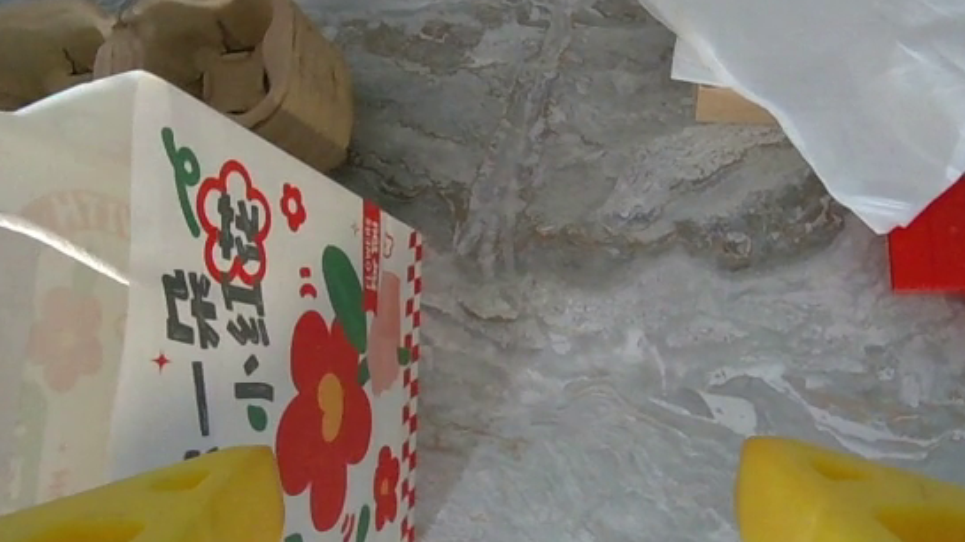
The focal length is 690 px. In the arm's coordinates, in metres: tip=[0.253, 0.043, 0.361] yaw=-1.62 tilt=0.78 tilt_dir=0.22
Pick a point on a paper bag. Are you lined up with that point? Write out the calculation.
Paper bag: pixel (270, 372)
Going straight down, the gripper lands at: (658, 434)
Gap right in the image ~ -0.144 m
Gap up in the image ~ 0.030 m
Image right, in the arm's axes = (cos(yaw), sin(yaw)) = (cos(-1.62), sin(-1.62)) = (-0.049, -0.999)
Image up, in the arm's axes = (-sin(yaw), cos(yaw)) = (0.999, -0.049)
Move = gap right * image right + gap up * image up = -0.144 * (-0.049, -0.999) + 0.030 * (0.999, -0.049) = (0.037, 0.142) m
Target = tip + move = (0.253, 0.043) + (0.037, 0.142) = (0.290, 0.185) m
Distance to move = sqrt(0.037**2 + 0.142**2) = 0.147 m
Lined up (within 0.02 m)? 0.147 >= 0.02, so no
